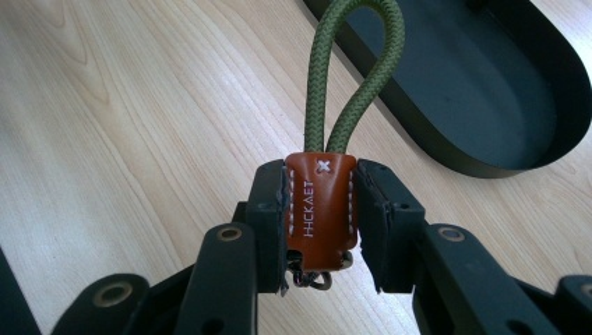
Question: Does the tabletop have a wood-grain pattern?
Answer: Yes, the tabletop has a light wood-grain pattern.

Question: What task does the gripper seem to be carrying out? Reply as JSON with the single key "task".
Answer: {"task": "gripping a brown leather keychain with a green cord loop"}

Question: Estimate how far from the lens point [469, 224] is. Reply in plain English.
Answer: Looking through the camera, point [469, 224] is about 0.230 m away.

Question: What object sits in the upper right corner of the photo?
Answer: It is a dark, shallow tray with rounded ends.

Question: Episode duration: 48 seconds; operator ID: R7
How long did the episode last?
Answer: The episode lasted 48 seconds.

